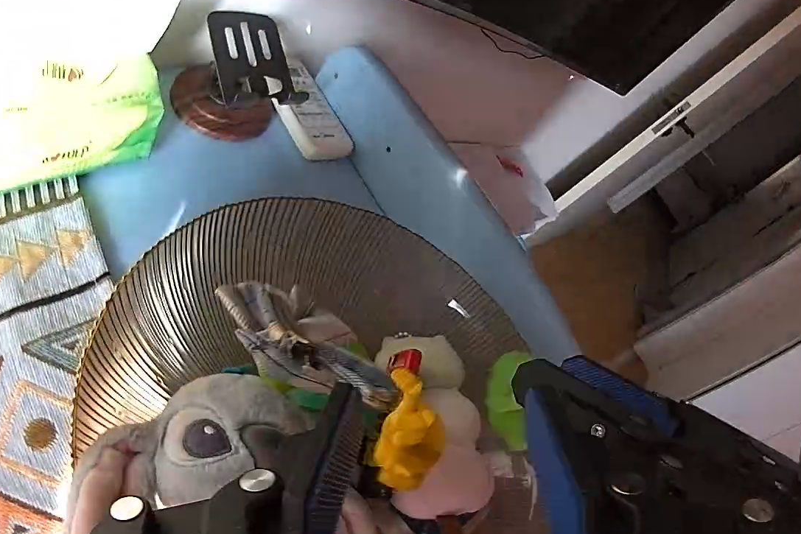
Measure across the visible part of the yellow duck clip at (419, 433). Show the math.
Real size ≈ 3.2 cm
Opposite edges: (382, 423), (446, 441)
Size in pixels = √((446 - 382)² + (441 - 423)²) = 66 px
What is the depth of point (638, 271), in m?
3.141
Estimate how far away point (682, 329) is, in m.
2.269
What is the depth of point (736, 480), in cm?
9.8
